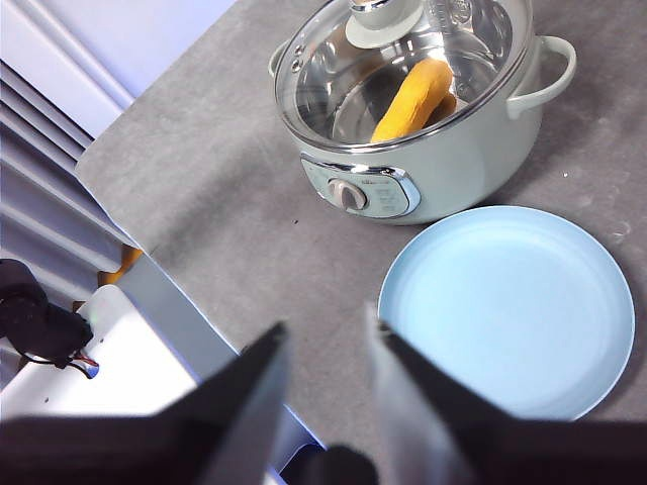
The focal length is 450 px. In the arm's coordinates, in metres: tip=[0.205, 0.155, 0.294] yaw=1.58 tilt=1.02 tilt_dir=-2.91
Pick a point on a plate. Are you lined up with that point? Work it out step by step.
Plate: at (509, 297)
Where the gripper would land, going straight down: (449, 474)
Error right in the image ≈ 0.071 m
Error up in the image ≈ 0.134 m
Image right, in the arm's axes = (cos(yaw), sin(yaw)) = (cos(1.58), sin(1.58)) = (-0.009, 1.000)
Image up, in the arm's axes = (-sin(yaw), cos(yaw)) = (-1.000, -0.009)
Move = error right * image right + error up * image up = 0.071 * (-0.009, 1.000) + 0.134 * (-1.000, -0.009) = (-0.135, 0.070) m
New position = tip + move = (0.205, 0.155) + (-0.135, 0.070) = (0.070, 0.225) m
Distance to move = sqrt((-0.135)^2 + 0.070^2) = 0.152 m
Lined up (within 0.02 m)? 0.152 >= 0.02, so no
